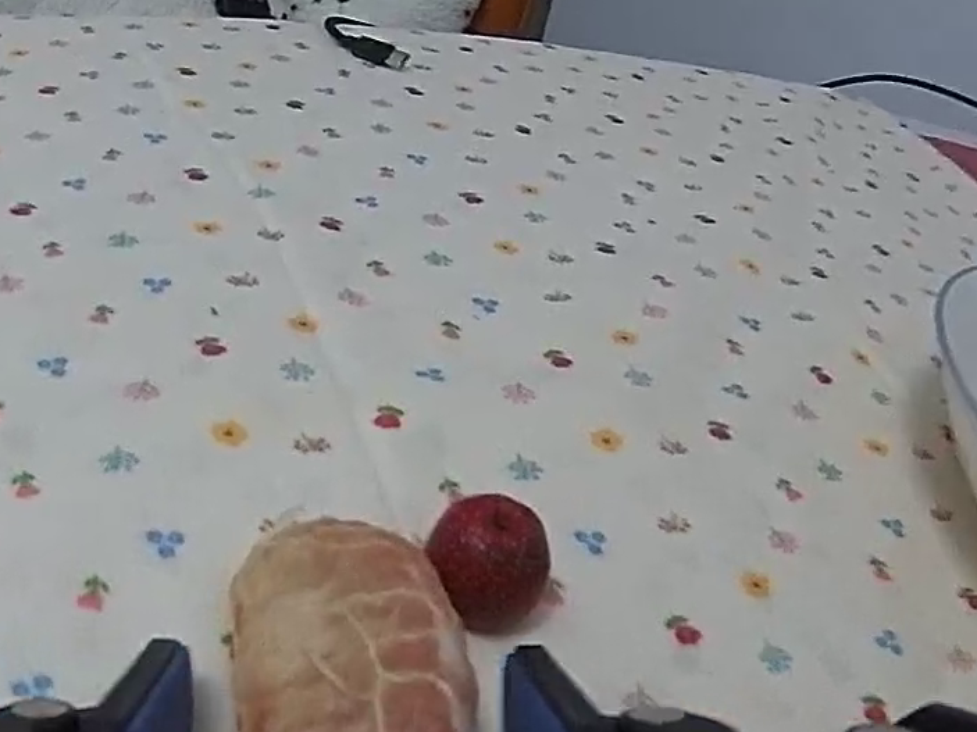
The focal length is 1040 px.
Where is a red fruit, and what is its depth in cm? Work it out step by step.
Location: (489, 546)
Opposite edges: (462, 497), (524, 617)
Size in the image = √((524 − 462)² + (617 − 497)²) = 135 px
True size ≈ 2.5 cm
Depth = focal length × true size ÷ size in the image = 1040 × 2.5 ÷ 135 = 19.3 cm
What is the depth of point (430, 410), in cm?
23.6
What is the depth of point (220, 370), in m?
0.235
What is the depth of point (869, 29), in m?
1.065
